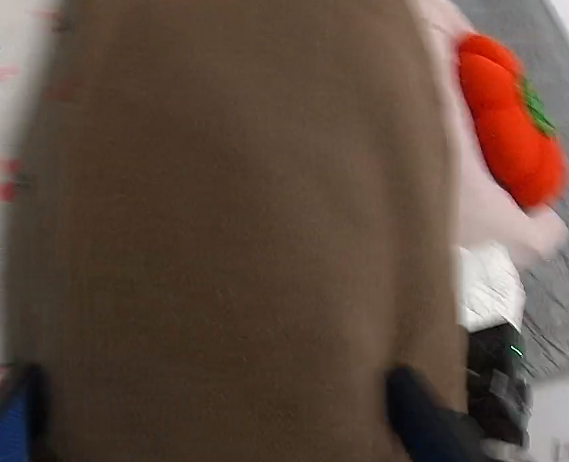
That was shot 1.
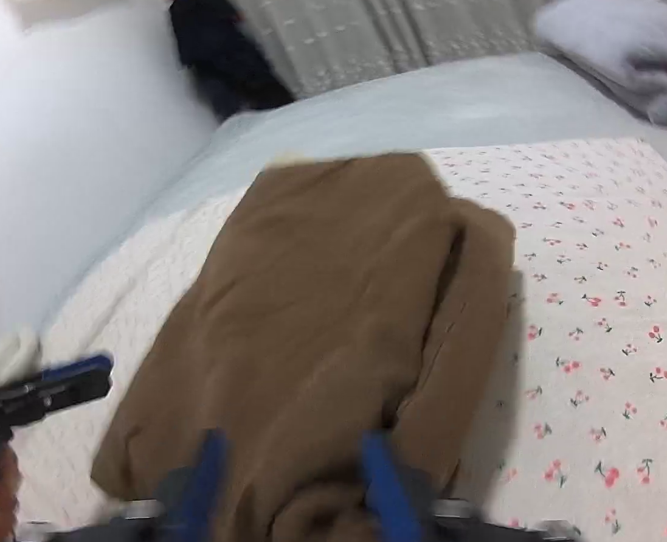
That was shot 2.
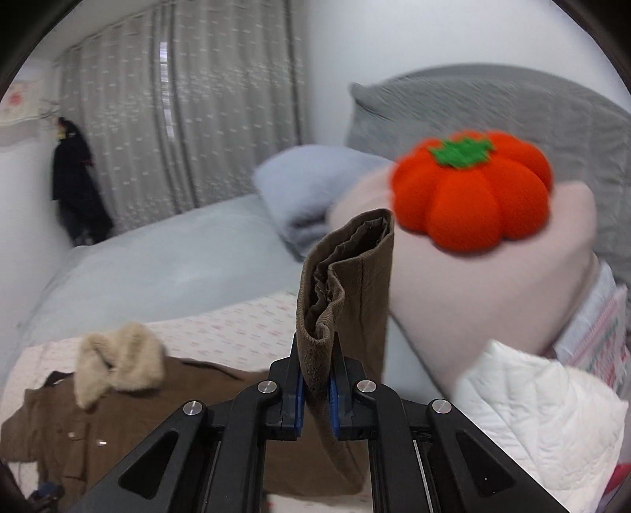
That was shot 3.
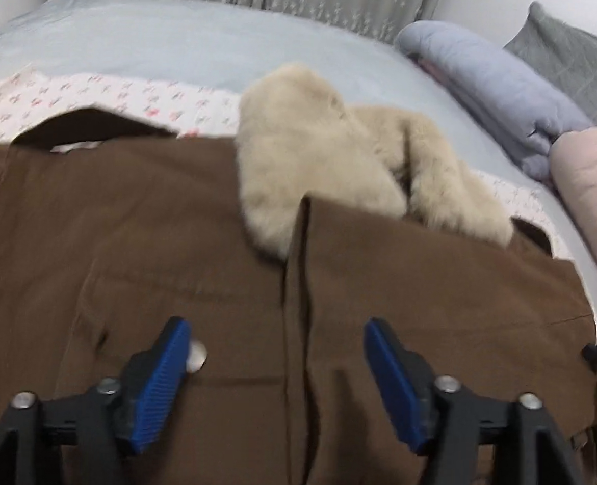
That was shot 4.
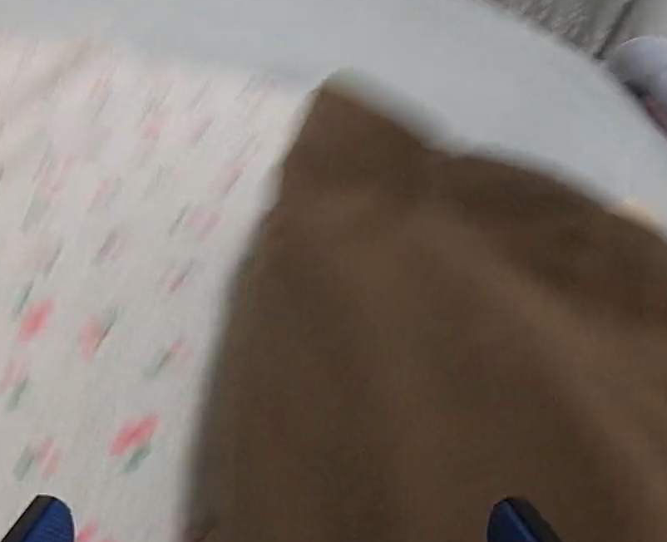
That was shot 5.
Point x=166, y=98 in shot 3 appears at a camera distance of 1329 mm.
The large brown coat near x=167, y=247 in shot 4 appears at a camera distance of 150 mm.
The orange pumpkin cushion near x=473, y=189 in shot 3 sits 338 mm from the camera.
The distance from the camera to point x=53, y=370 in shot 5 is 159 mm.
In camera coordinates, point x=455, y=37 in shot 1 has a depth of 664 mm.
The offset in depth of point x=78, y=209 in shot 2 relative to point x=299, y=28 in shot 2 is -578 mm.
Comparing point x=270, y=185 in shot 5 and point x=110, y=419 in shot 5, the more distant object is point x=270, y=185 in shot 5.
